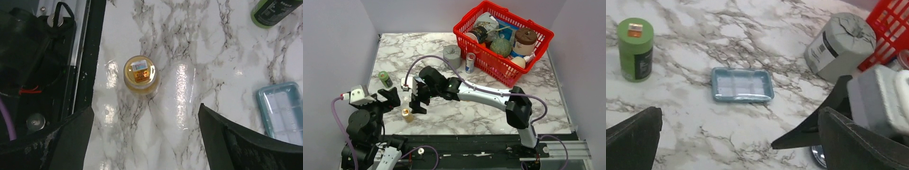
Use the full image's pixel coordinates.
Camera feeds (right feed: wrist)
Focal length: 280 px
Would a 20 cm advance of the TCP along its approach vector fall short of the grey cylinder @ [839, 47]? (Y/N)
Y.

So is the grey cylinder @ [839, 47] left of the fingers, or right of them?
Right.

